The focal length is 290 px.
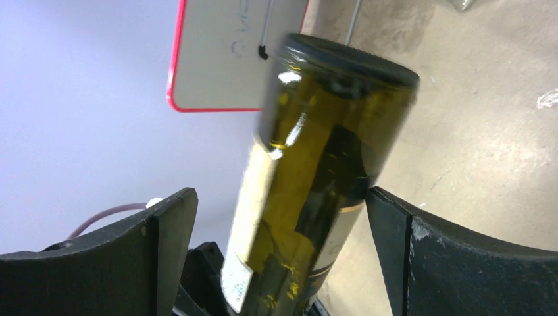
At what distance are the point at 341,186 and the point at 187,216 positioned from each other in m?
0.07

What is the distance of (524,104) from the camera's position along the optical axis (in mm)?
236

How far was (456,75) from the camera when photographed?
291 millimetres

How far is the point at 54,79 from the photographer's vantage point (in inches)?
21.74

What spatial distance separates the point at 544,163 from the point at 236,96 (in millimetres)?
373

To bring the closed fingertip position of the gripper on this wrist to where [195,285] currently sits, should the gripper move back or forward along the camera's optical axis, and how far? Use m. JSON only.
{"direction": "forward", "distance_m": 0.137}

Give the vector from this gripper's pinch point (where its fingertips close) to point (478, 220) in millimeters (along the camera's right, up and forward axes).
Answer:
(182, -39, 113)

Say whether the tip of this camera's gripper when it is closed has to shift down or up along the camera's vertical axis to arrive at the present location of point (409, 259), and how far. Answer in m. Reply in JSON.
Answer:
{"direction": "down", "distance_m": 0.019}

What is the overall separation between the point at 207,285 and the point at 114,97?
0.50 metres

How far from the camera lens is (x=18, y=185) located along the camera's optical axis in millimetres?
583

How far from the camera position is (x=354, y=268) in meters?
0.41

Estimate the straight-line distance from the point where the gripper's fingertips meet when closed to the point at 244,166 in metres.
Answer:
0.63

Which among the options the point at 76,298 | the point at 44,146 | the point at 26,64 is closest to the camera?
the point at 76,298

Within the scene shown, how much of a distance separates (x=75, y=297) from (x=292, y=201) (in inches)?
3.29

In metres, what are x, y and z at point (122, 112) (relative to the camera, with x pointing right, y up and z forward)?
(-0.353, 0.110, 0.616)

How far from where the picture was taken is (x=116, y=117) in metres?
0.61

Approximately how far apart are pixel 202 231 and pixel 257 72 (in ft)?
1.63

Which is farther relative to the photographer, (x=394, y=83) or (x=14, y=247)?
(x=14, y=247)

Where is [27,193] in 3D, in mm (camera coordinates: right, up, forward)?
(-540, -65, 594)

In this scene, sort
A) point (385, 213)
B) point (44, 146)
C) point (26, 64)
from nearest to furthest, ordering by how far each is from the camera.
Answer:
1. point (385, 213)
2. point (26, 64)
3. point (44, 146)

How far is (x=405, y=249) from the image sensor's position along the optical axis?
0.10 metres

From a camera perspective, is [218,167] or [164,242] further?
[218,167]

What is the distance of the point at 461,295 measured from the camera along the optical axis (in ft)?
0.23

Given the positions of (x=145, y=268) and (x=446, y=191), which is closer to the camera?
(x=145, y=268)

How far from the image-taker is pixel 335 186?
122 millimetres

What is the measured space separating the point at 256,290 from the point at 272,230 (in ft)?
0.14

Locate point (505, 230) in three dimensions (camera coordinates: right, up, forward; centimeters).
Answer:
(19.0, -5.9, 24.3)
